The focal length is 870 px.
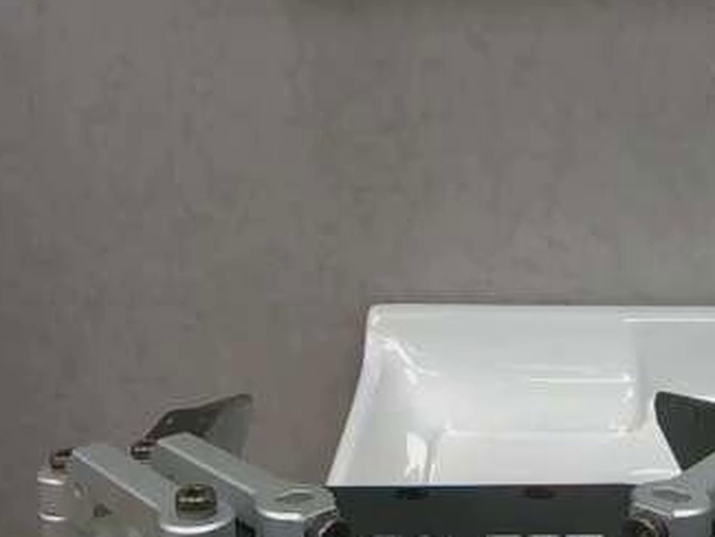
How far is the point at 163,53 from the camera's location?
66.5 cm

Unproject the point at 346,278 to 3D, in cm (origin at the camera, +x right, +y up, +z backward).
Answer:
(-0.8, -0.7, -70.8)

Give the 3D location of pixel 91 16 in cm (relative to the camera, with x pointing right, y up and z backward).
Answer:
(-20.4, 19.4, -66.3)

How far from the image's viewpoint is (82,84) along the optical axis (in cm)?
68.3

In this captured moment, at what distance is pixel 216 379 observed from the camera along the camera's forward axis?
75.9cm

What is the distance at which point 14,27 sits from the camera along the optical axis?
26.56 inches

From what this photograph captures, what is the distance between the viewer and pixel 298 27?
25.28 inches

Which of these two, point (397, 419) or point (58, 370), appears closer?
point (397, 419)

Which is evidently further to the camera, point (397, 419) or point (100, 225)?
point (100, 225)

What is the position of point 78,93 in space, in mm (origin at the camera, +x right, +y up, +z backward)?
(-220, 138, -686)

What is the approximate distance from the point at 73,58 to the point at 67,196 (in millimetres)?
114

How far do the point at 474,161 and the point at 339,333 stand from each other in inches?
7.25

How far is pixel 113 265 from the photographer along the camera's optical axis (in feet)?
2.41

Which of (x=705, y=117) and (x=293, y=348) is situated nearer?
(x=705, y=117)

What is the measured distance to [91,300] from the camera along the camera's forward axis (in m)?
0.75

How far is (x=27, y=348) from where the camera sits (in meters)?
0.77

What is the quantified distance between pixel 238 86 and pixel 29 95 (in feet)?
0.56

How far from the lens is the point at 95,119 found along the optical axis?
692 millimetres

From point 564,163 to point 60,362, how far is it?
46.2 cm

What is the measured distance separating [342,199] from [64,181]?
228mm

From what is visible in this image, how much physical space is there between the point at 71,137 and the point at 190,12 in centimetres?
14.4
